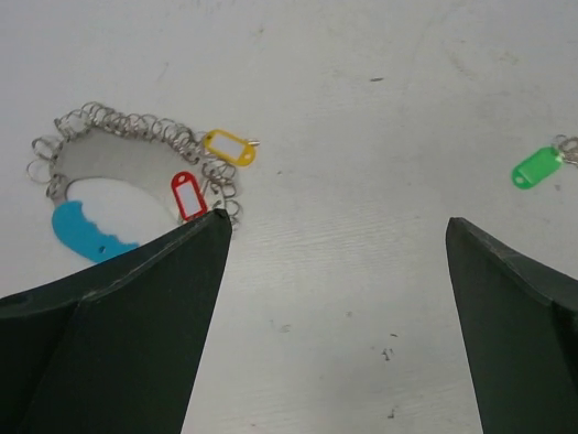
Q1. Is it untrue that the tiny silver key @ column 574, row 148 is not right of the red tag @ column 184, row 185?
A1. Yes.

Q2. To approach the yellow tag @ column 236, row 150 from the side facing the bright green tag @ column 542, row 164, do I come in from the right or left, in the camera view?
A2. Right.

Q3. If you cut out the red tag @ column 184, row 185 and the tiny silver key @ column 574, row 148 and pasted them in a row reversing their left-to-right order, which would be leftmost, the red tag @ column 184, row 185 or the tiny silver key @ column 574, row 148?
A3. The tiny silver key.

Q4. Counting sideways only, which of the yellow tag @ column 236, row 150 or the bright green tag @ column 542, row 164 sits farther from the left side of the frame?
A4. The bright green tag.

